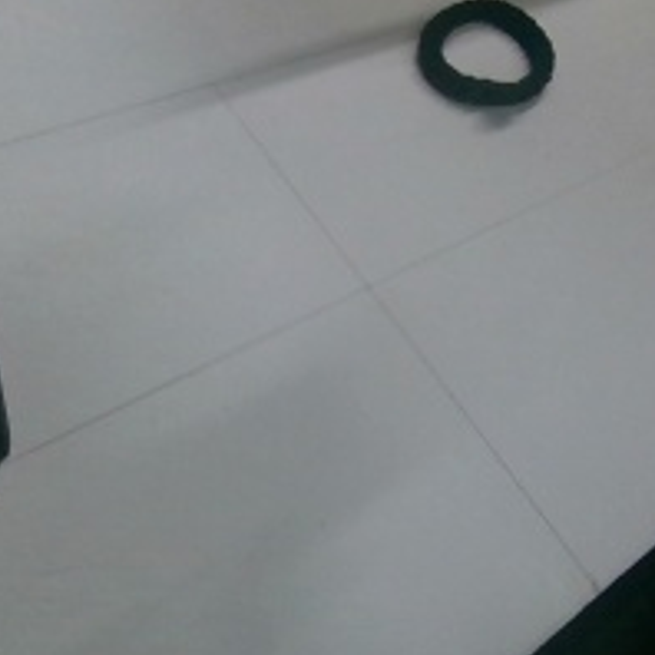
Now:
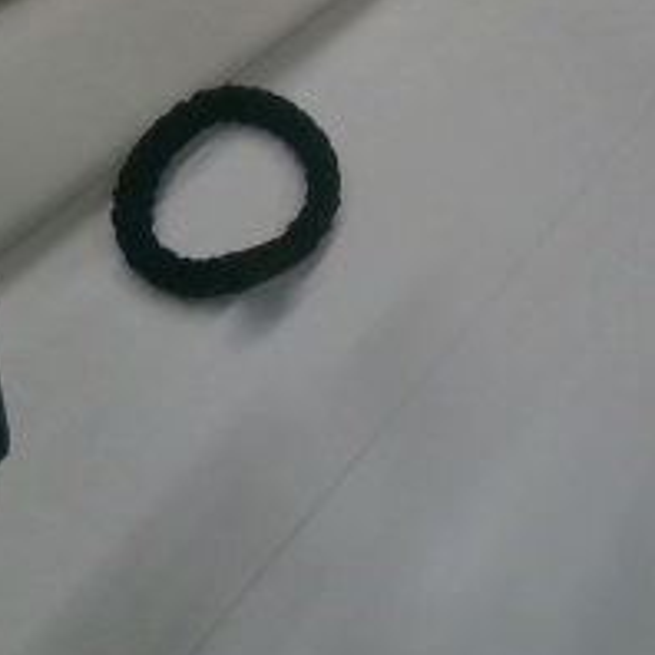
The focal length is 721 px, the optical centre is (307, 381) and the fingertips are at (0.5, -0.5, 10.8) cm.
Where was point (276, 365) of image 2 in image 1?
[497, 148]
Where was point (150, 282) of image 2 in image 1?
[432, 85]
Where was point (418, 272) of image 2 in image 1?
[587, 132]
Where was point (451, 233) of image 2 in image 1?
[611, 120]
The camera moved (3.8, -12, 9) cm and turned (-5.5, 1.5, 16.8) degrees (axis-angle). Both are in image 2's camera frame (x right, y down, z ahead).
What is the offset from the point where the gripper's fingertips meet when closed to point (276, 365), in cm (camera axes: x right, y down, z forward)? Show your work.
Same point in image 1: (497, 148)
Lens distortion: small
Corrected for the turn = (497, 148) rotated by (5.5, -1.5, -16.8) degrees = (396, 27)
Disparity in y = 27 - 365 = -338 px
Pixels from centre = 27 - 381 = -354 px
Depth = (focal length * move down - pixels from centre * move ahead) / disparity = (721 * (-12) - (-354) * 9) / (-338) = (-8652 - (-3186)) / (-338) = -5466 / (-338) = 16.2 cm
Right of the camera = (x - centre x) * depth / focal length = (276 - 307) * 16.2 / 721 = -0.7 cm
Down from the camera = (y - centre y) * depth / focal length = (365 - 381) * 16.2 / 721 = -0.4 cm
From the fingertips = (right, down, depth) - fingertips = (-0.7, -0.4, 16.2) - (0.5, -0.5, 10.8) = (-1.2, 0.1, 5.4) cm
Would the fingertips close on that exact spot? no
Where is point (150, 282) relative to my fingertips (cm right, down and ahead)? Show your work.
Same point in image 1: (432, 85)
Lens distortion: small
Corrected for the turn = (432, 85) rotated by (5.5, -1.5, -16.8) degrees = (313, -20)
Disparity in y = -20 - 282 = -302 px
Pixels from centre = -20 - 381 = -401 px
Depth = (focal length * move down - pixels from centre * move ahead) / disparity = (721 * (-12) - (-401) * 9) / (-302) = (-8652 - (-3609)) / (-302) = -5043 / (-302) = 16.7 cm
Right of the camera = (x - centre x) * depth / focal length = (150 - 307) * 16.7 / 721 = -3.6 cm
Down from the camera = (y - centre y) * depth / focal length = (282 - 381) * 16.7 / 721 = -2.3 cm
From the fingertips = (right, down, depth) - fingertips = (-3.6, -2.3, 16.7) - (0.5, -0.5, 10.8) = (-4.1, -1.8, 5.9) cm
Would the fingertips close on that exact spot? no
